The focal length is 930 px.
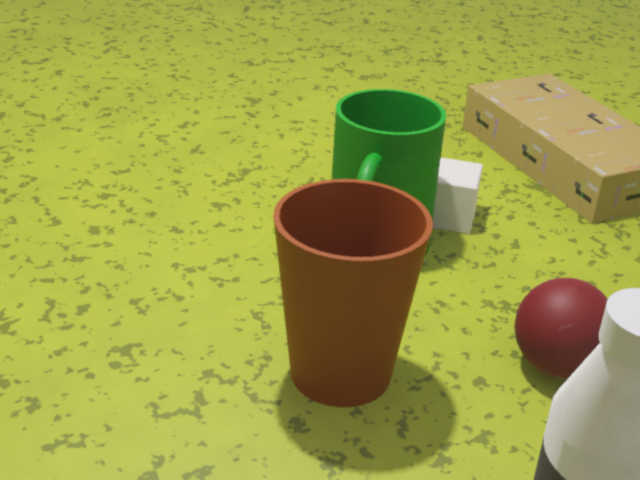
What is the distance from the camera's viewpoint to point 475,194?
642mm

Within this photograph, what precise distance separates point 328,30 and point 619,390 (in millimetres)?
755

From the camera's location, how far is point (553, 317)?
0.50 meters

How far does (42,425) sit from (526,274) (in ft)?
1.06

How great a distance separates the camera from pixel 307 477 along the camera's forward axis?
0.46m

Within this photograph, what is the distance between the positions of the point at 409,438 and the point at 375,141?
0.18 meters

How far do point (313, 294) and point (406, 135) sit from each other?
0.499 feet

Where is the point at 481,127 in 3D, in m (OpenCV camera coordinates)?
(0.137, -0.095, 0.786)

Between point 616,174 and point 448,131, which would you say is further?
point 448,131

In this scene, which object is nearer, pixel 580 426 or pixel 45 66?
pixel 580 426

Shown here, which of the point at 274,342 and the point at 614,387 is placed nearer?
the point at 614,387

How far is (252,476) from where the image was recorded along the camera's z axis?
455mm

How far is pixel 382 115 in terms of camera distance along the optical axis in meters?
0.63

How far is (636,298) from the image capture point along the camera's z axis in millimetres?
321

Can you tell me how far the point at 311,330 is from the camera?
47.2 cm

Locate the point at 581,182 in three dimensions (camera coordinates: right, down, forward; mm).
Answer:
(192, -42, 682)

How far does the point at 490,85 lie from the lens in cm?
79.4
